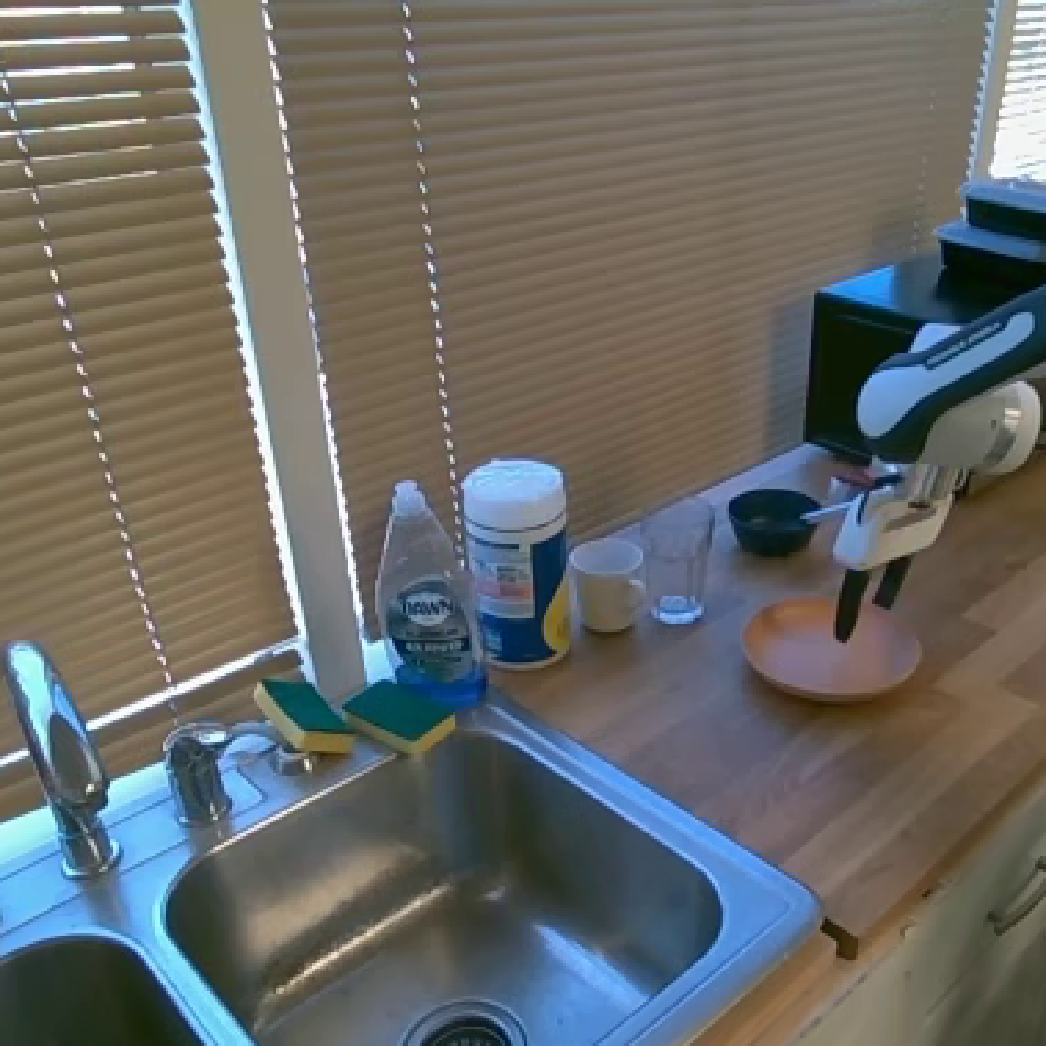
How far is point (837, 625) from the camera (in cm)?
121.4
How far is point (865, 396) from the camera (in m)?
1.03
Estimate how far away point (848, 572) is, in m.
1.18
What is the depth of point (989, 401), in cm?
102.1
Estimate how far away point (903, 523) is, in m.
1.18
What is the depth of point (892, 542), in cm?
117.5
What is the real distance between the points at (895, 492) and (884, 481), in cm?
3.3
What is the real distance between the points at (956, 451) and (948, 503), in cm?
22.7
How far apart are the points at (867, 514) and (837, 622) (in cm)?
14.6
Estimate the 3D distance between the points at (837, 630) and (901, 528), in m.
0.13
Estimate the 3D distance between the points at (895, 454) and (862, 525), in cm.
11.7
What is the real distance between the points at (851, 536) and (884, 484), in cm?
6.3
